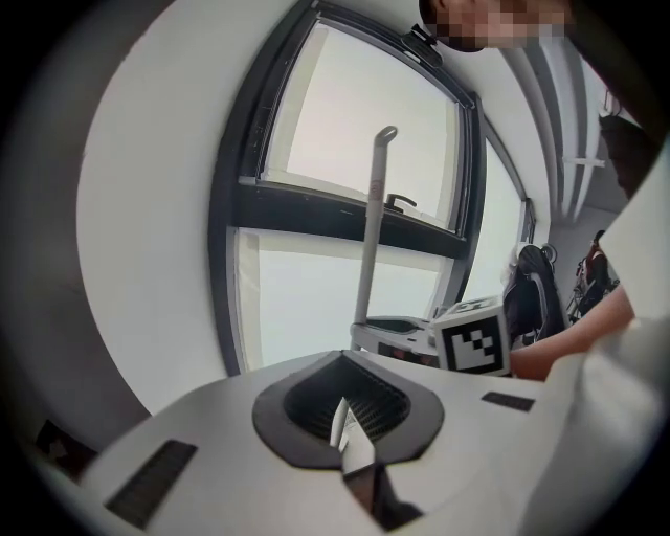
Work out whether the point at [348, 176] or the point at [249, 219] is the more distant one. The point at [348, 176]
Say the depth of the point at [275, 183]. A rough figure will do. 0.32 metres
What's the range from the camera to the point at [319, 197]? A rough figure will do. 0.35 metres
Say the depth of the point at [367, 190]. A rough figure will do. 0.46 metres
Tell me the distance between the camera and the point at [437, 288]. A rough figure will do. 0.68 metres
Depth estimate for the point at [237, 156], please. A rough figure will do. 0.23 metres
